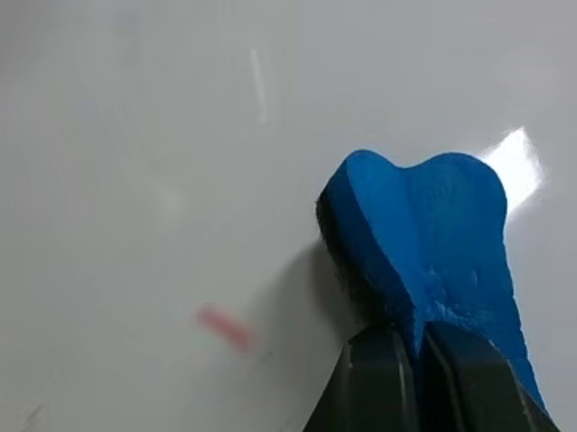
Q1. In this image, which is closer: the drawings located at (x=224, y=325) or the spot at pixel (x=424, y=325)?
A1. Of the drawings located at (x=224, y=325) and the spot at pixel (x=424, y=325), the one in front from the camera's view is the spot at pixel (x=424, y=325).

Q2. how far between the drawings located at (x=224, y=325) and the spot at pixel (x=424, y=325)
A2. The vector from the drawings located at (x=224, y=325) to the spot at pixel (x=424, y=325) has a length of 4.4 centimetres.

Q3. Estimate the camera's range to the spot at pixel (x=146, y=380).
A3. Relative to the camera, the spot at pixel (x=146, y=380) sits at a depth of 12.1 centimetres.

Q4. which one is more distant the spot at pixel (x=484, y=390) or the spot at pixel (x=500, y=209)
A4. Of the spot at pixel (x=484, y=390) and the spot at pixel (x=500, y=209), the more distant from the viewpoint is the spot at pixel (x=500, y=209).

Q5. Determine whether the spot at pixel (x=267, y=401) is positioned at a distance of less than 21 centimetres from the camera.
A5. yes

